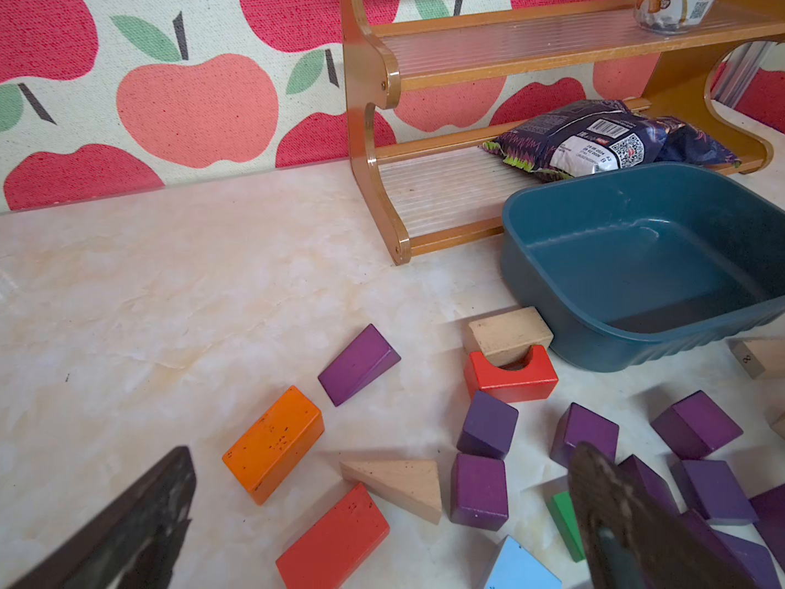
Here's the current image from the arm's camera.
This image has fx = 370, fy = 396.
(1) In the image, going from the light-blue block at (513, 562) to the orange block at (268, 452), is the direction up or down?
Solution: Up.
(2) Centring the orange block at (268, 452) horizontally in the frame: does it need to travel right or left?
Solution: Right.
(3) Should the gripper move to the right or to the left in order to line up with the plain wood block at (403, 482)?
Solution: Right.
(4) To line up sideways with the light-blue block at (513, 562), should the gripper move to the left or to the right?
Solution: Right.
